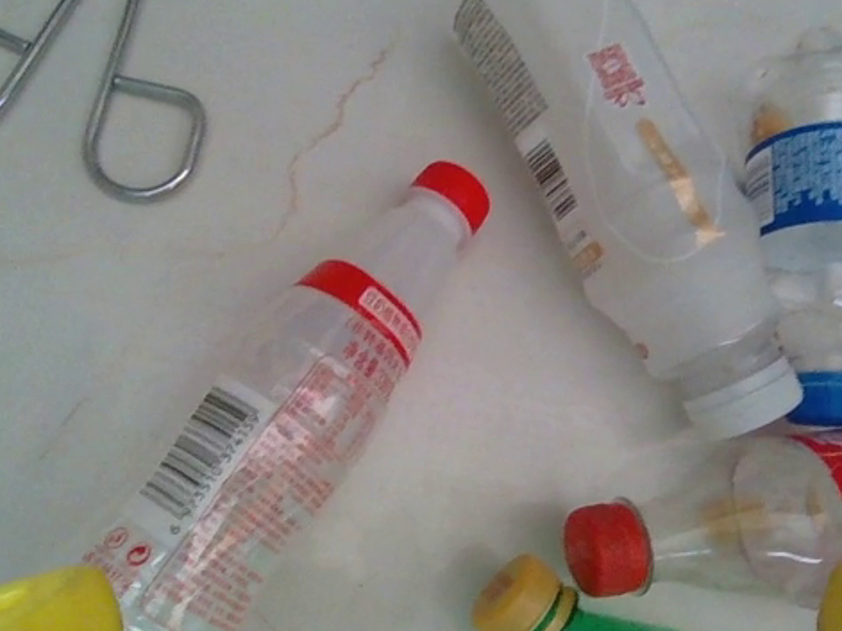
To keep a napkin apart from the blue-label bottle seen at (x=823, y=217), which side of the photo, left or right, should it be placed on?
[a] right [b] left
b
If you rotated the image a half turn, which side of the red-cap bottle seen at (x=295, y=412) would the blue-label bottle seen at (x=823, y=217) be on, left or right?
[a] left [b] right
a
